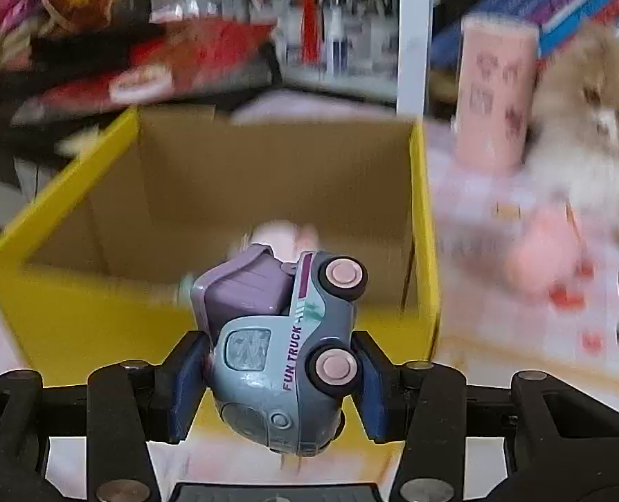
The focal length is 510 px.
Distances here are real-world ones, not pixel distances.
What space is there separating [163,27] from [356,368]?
0.796m

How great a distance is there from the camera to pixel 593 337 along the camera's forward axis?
13.92 inches

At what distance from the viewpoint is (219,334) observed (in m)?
0.137

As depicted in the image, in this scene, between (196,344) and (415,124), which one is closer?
(196,344)

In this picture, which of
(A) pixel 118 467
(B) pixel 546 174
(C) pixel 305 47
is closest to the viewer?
(A) pixel 118 467

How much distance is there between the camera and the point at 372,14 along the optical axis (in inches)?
31.02

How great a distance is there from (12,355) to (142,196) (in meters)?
0.178

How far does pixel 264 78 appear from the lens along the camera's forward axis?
2.180 feet

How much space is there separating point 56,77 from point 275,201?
1.541 ft

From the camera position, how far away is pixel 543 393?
0.278 ft

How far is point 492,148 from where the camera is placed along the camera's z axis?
534 millimetres

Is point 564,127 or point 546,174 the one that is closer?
point 564,127

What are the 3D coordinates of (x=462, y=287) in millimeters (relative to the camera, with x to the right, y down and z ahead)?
(123, 30, 404)

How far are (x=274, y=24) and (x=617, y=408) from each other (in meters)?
0.702

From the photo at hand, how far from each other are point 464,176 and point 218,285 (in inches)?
18.07

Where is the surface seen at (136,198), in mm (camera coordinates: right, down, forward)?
(-147, -45, 423)

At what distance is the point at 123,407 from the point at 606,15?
70.9 cm

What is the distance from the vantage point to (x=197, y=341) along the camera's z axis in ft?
0.418

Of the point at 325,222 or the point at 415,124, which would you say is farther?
the point at 325,222

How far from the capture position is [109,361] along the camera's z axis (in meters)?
0.264

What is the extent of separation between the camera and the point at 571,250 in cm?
37.8

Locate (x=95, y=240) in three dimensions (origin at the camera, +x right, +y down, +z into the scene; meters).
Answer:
(-0.158, -0.007, 0.362)

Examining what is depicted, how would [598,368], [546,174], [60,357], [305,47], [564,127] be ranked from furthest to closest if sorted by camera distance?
1. [305,47]
2. [546,174]
3. [564,127]
4. [598,368]
5. [60,357]
